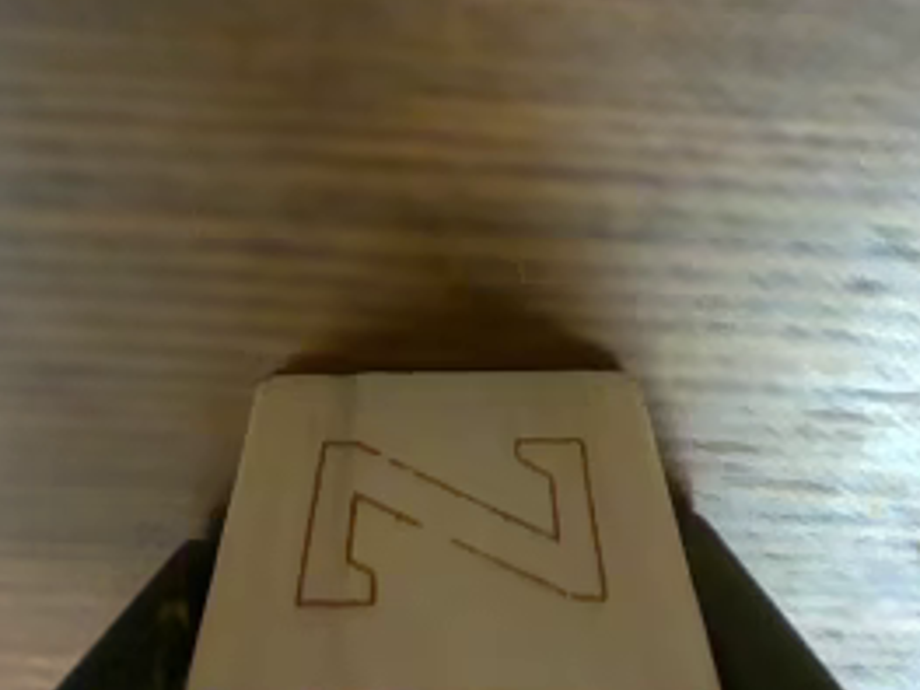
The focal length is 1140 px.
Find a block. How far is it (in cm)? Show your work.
Location: (456, 670)
Endpoints: (211, 598), (694, 598)
Apparent size = 694 - 211 = 483 px
True size ≈ 2.9 cm
Distance from the camera = focal length * true size / apparent size = 1140 * 2.9 / 483 = 6.8 cm
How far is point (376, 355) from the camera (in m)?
0.088
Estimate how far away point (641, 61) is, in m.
0.078
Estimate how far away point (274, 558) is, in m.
0.070
